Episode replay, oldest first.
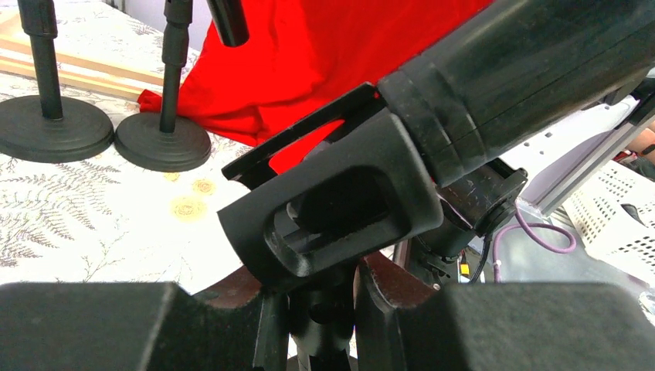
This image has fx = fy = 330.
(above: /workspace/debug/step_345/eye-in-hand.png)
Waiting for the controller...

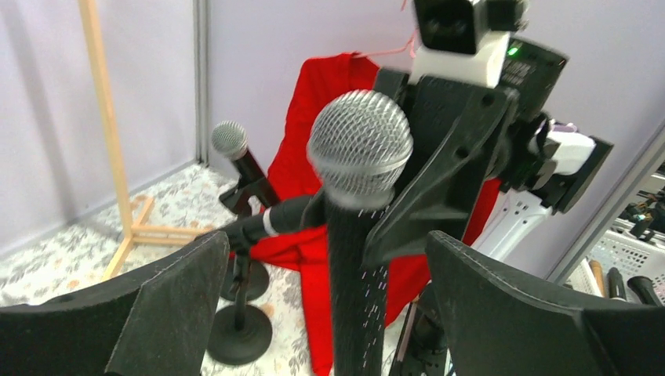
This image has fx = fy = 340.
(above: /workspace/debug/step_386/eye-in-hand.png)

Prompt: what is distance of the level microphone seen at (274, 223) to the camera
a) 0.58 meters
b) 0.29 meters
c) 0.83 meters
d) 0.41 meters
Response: d

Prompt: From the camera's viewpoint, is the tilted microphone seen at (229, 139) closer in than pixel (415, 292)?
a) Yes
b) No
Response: a

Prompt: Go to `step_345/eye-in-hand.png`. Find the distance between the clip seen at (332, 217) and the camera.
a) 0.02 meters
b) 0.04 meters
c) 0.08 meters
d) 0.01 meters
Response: c

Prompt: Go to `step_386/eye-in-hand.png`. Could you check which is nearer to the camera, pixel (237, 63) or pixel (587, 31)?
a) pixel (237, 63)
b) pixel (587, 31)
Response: b

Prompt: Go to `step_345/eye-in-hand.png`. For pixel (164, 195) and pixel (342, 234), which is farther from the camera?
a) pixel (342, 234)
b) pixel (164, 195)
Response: b

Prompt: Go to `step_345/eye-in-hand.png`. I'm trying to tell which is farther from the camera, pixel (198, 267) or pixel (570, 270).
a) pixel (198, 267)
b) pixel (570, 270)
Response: b

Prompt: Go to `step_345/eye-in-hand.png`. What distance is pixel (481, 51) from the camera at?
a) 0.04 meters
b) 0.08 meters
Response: b

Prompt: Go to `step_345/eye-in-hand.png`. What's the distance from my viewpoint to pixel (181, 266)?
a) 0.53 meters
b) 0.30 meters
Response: b

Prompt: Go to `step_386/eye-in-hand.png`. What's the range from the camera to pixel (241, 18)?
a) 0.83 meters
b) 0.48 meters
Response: a

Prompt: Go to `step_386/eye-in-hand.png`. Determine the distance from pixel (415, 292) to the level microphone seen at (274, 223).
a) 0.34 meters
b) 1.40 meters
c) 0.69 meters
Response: a

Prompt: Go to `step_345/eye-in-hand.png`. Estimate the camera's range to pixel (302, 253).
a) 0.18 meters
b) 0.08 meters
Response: b

